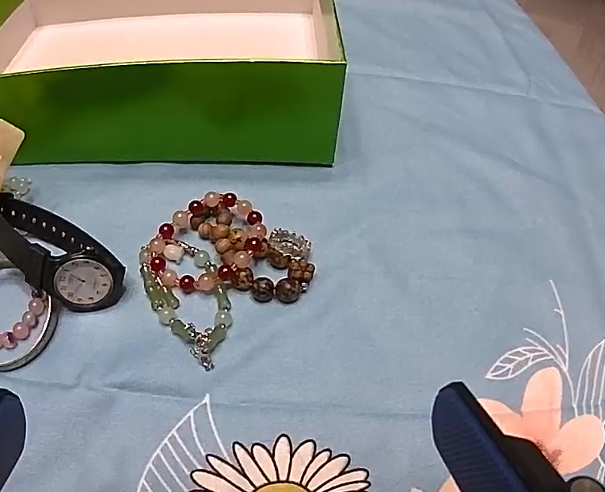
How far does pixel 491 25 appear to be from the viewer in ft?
1.447

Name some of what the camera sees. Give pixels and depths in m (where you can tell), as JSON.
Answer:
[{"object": "black watch", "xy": [64, 257], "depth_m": 0.203}, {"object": "metal bangle", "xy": [5, 317]}, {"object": "open green box", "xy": [129, 115], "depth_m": 0.254}]

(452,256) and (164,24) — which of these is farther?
(164,24)

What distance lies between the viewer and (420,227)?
0.886 feet

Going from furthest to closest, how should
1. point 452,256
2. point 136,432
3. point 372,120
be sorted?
point 372,120
point 452,256
point 136,432

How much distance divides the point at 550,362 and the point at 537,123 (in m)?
0.203

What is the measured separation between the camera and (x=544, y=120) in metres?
0.348

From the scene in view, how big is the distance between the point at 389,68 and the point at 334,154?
0.119m

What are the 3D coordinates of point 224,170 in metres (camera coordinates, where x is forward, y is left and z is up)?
(0.285, 0.046, 0.045)

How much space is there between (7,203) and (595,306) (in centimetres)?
33.5

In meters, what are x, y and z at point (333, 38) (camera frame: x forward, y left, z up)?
(0.270, -0.021, 0.122)

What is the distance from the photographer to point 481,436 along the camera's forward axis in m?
0.089

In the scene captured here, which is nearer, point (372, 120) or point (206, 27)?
point (372, 120)

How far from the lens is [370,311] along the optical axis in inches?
9.26

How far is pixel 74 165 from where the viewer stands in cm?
28.2

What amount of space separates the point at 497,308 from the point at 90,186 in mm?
241

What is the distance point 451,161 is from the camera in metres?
0.306

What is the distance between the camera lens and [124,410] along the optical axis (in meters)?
0.194
